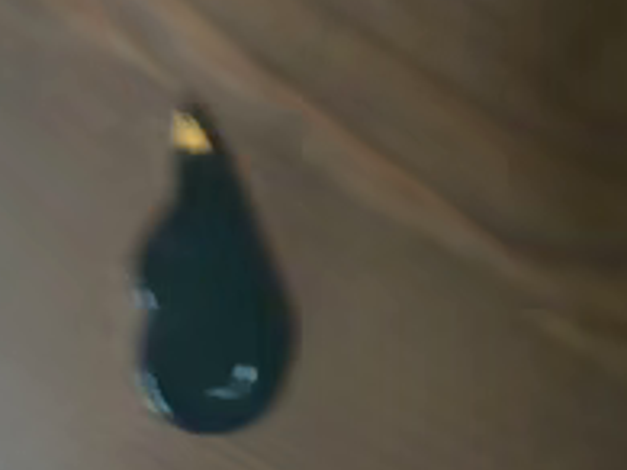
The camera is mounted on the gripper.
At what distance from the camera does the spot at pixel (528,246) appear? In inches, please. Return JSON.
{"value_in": 14.6}
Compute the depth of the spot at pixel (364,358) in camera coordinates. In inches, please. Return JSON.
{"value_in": 13.9}
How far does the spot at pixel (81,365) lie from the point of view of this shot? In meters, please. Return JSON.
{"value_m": 0.323}
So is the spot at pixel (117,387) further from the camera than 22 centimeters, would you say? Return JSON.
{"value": true}
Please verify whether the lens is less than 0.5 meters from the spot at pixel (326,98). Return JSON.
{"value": true}
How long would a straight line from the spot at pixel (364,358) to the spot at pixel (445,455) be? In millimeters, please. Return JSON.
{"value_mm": 44}
